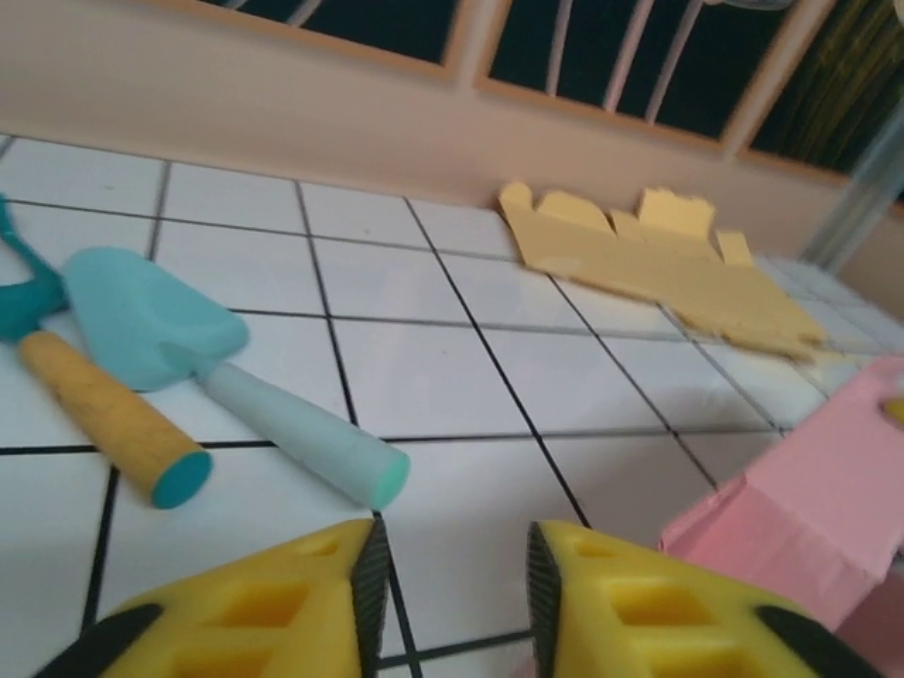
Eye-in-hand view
> If you faced the camera, which of your ears, right or left, would be farther from the teal trowel?
Left
> If we cropped this photo down to only its left half, would the teal trowel still be in it?
Yes
> Is the pink paper box seen at x=805, y=526 neither left of the centre nor in the exact middle of the photo?
Yes
